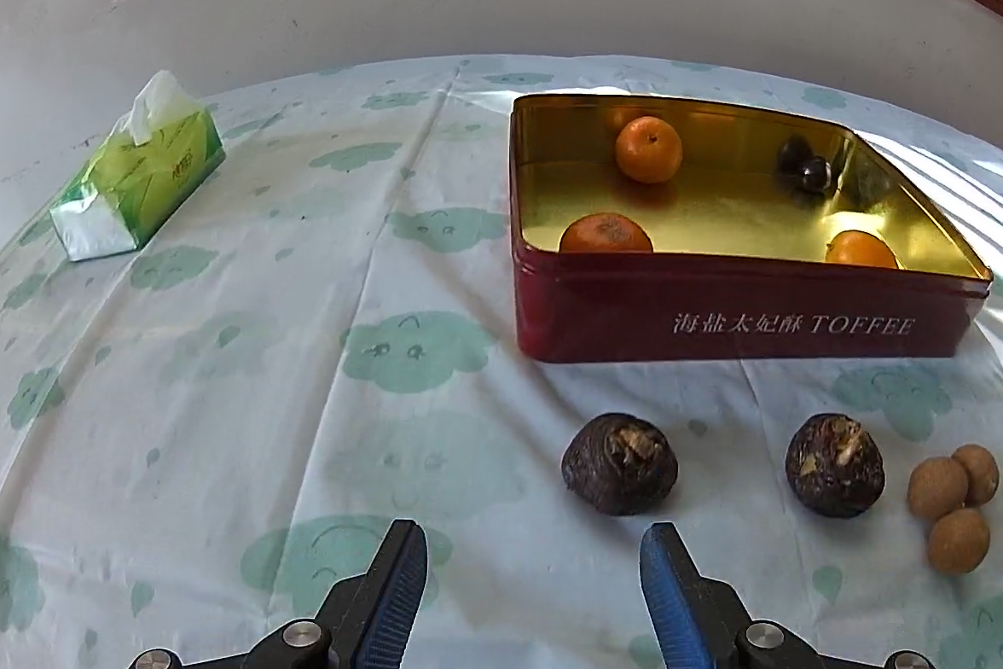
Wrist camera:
For an observer way out past the dark wrinkled fruit at x=620, y=467 and the green tissue pack, facing the camera, which would be the foreground object, the green tissue pack or the dark wrinkled fruit at x=620, y=467?
Answer: the green tissue pack
Does nudging the green tissue pack toward the left edge of the picture mean closing in on the dark wrinkled fruit at x=620, y=467 sideways?
Answer: no
To swap the places of the dark wrinkled fruit at x=620, y=467 and the green tissue pack, which way in the image must the green tissue pack move, left or right?
Answer: right
Cropping slivers off the image's lower edge, which object is lost sooner, the dark wrinkled fruit at x=620, y=467 or the green tissue pack?
Answer: the dark wrinkled fruit
